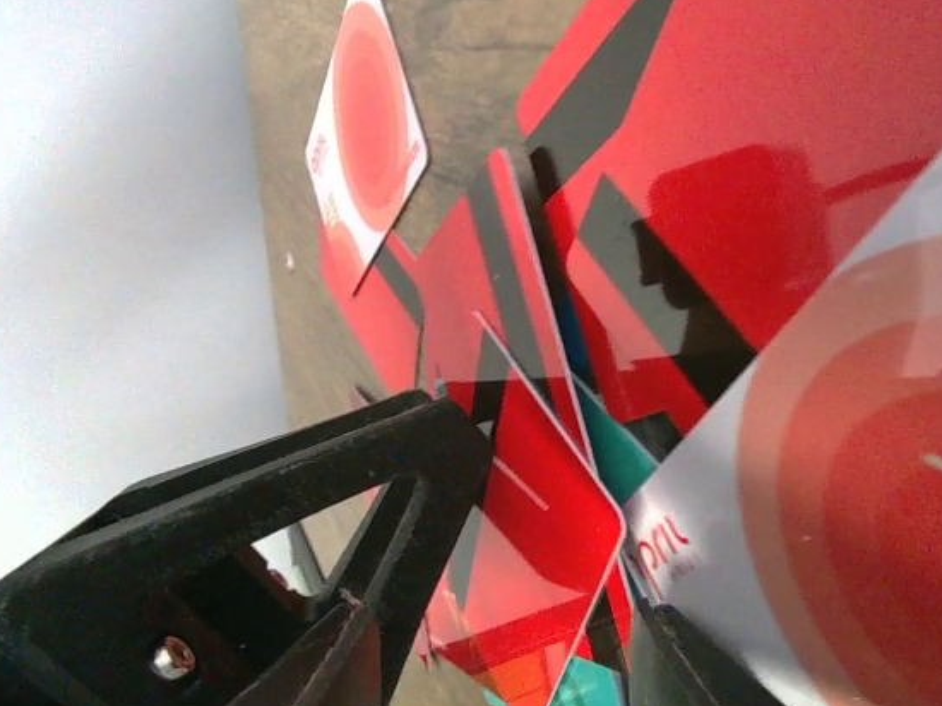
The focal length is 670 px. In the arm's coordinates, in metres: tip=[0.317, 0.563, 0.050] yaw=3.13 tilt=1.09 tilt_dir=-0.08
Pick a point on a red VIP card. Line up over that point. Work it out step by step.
Red VIP card: pixel (365, 148)
Going straight down, the gripper lands at: (624, 598)
Gap right in the image ~ -0.117 m
Gap up in the image ~ 0.065 m
Image right, in the arm's axes = (cos(yaw), sin(yaw)) = (cos(3.13), sin(3.13)) = (-1.000, 0.012)
Image up, in the arm's axes = (-sin(yaw), cos(yaw)) = (-0.012, -1.000)
Move = gap right * image right + gap up * image up = -0.117 * (-1.000, 0.012) + 0.065 * (-0.012, -1.000) = (0.116, -0.066) m
Target = tip + move = (0.317, 0.563) + (0.116, -0.066) = (0.433, 0.497) m
Length of the move = sqrt(0.116**2 + (-0.066)**2) = 0.133 m
Lined up already (within 0.02 m)? 0.133 >= 0.02, so no
